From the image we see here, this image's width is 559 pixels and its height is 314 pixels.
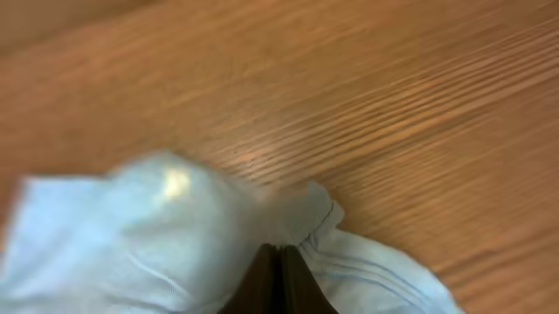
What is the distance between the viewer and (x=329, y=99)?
0.635ft

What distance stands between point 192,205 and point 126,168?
0.160ft

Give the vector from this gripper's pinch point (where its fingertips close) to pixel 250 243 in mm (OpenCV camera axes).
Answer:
(-16, 20, 82)

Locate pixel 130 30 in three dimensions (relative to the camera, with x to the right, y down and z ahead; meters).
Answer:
(-0.106, -0.091, 0.204)

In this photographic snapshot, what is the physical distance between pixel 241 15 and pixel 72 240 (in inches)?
7.44

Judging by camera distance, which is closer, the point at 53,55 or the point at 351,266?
the point at 351,266

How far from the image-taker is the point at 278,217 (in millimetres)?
179

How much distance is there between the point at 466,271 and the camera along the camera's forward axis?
0.173m

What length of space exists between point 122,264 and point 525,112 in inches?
11.07

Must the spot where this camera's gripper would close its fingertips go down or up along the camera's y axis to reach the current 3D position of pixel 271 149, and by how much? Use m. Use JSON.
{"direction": "up", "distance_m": 0.039}

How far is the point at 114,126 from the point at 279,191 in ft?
0.393

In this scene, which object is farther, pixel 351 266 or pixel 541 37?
pixel 541 37

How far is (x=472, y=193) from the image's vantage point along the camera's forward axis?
7.14 inches

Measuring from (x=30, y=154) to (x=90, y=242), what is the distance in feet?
0.242

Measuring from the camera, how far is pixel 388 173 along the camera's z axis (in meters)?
0.184

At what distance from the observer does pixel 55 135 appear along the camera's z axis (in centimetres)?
19.0

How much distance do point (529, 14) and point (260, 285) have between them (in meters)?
0.267

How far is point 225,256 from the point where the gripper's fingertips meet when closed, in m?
0.090

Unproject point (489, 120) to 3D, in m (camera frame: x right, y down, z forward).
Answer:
(0.144, -0.024, 0.190)

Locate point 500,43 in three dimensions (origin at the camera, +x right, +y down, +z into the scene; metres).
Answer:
(0.159, -0.080, 0.200)

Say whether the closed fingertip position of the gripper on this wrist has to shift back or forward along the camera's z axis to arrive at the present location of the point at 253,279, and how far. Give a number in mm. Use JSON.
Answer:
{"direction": "back", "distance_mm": 27}

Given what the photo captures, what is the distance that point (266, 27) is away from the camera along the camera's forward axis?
0.203 metres

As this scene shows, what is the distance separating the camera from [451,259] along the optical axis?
0.573 ft

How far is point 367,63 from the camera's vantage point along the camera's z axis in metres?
0.198
